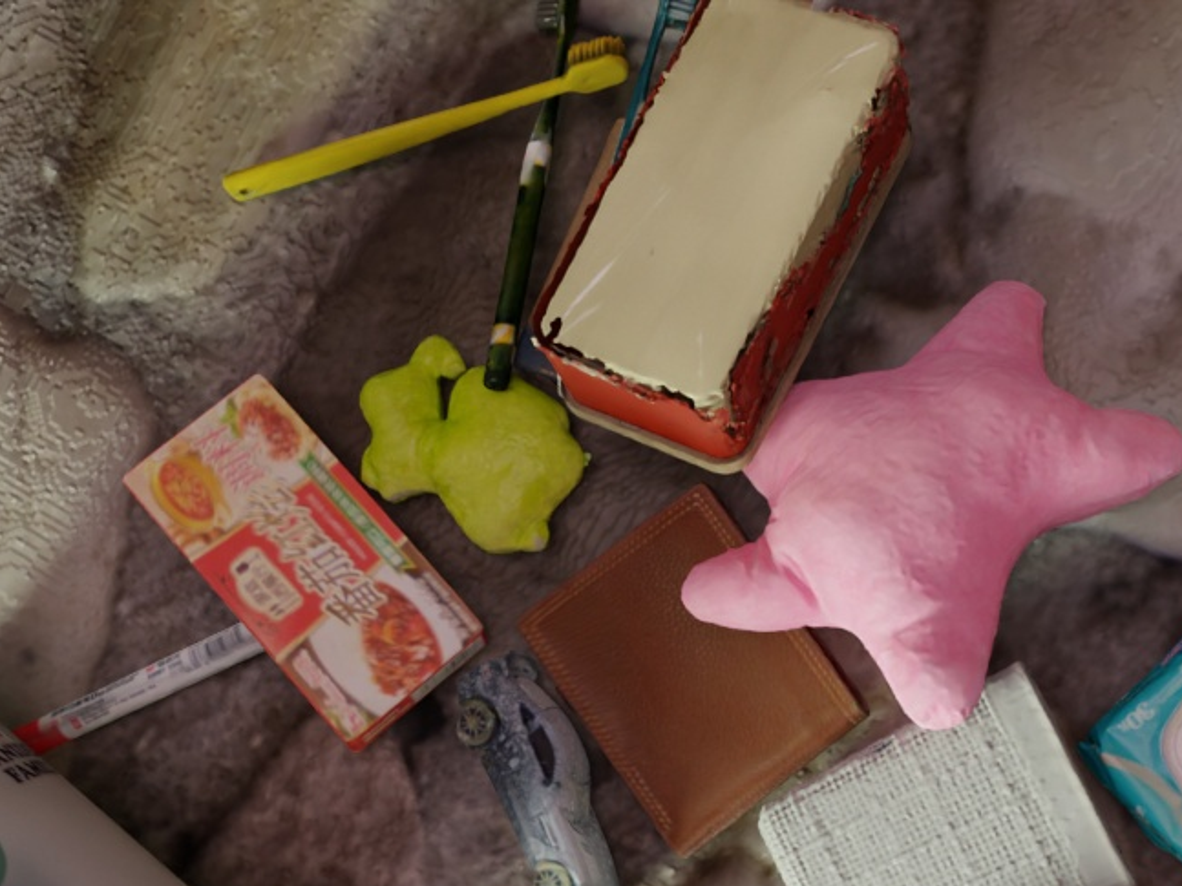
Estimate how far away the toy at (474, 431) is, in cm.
70.5
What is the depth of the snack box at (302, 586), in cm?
70.9
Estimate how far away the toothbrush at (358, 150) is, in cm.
71.0
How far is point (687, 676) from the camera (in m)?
0.670
